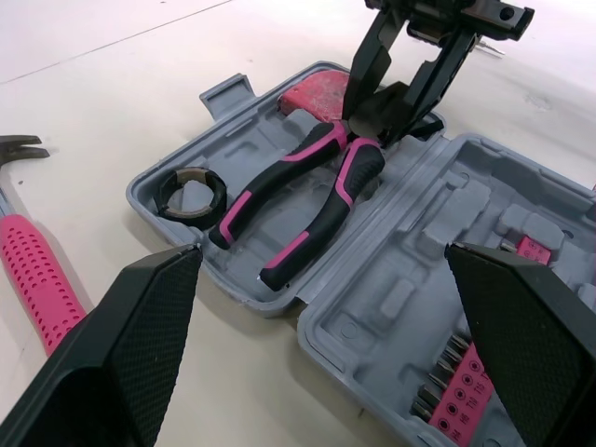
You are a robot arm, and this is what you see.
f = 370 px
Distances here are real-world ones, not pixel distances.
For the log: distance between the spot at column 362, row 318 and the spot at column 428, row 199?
around 9.0 centimeters

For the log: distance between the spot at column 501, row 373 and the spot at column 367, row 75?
around 19.0 centimeters

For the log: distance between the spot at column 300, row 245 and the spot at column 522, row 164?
around 16.7 centimeters

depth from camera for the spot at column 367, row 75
around 22.0 centimeters

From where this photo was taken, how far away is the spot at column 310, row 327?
around 16.8 centimeters

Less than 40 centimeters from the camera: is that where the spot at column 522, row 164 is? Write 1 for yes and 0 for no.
1

